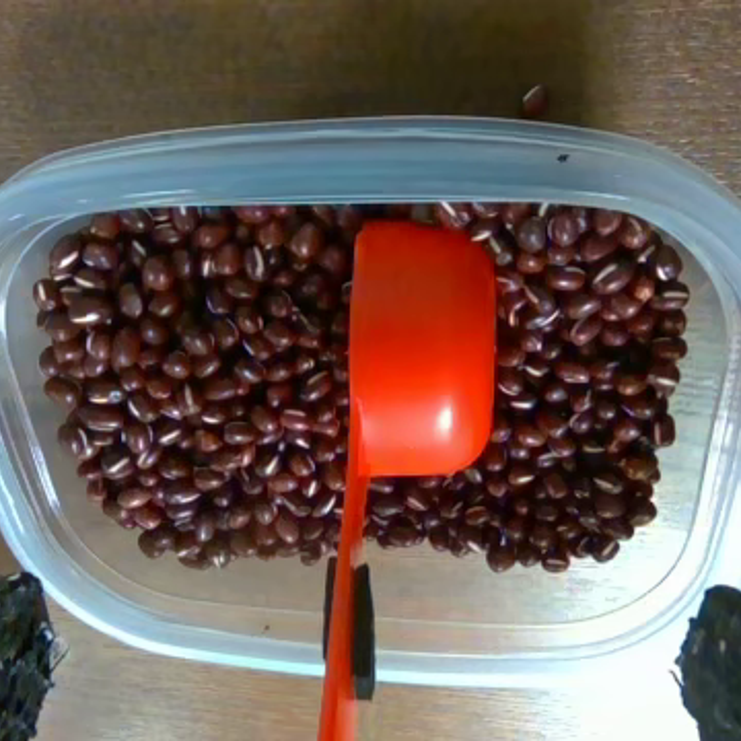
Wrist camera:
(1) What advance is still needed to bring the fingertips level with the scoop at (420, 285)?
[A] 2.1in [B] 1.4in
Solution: A
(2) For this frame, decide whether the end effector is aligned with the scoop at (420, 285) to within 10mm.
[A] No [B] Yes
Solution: A
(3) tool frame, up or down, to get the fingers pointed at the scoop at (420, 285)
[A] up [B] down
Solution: A
